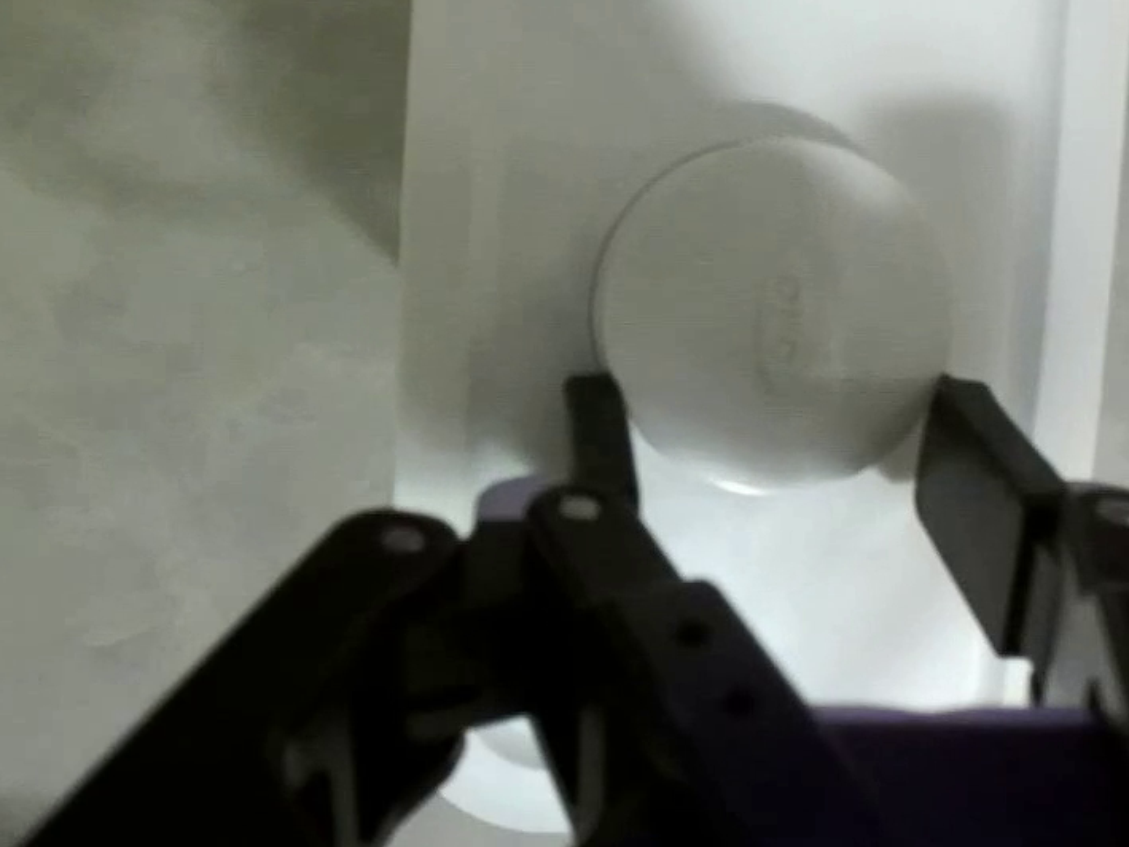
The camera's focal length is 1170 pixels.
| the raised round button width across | 2.0 inches |
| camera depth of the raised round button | 6.5 inches |
